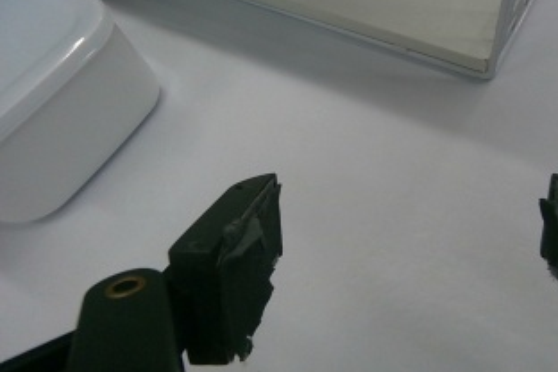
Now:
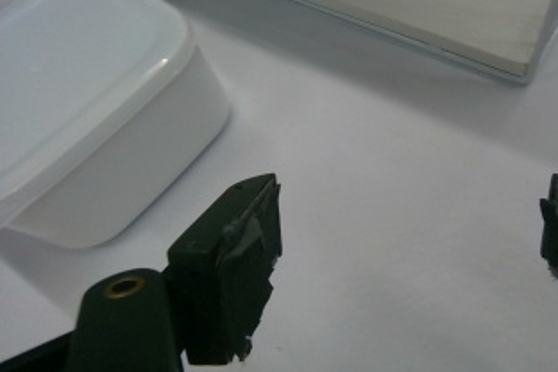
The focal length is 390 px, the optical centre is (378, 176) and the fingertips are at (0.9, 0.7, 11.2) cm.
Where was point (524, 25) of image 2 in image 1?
[485, 23]
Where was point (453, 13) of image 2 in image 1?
[414, 12]
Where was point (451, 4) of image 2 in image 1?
[412, 4]
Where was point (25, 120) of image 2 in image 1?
out of view
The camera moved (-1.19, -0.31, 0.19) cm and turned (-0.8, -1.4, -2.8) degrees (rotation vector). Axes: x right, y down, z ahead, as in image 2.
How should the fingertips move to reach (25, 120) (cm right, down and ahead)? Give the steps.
Match in image 1: out of view, so can't triangulate
Estimated depth ≈ 16.1 cm
Right of the camera = (x - centre x) × depth / focal length = (25 - 378) × 16.1 / 390 = -14.6 cm
Down from the camera = (y - centre y) × depth / focal length = (120 - 176) × 16.1 / 390 = -2.3 cm
Offset = (right, down, depth) - fingertips = (-14.6, -2.3, 16.1) - (0.9, 0.7, 11.2) = (-15.5, -3.0, 4.9) cm
Between the fingers? no
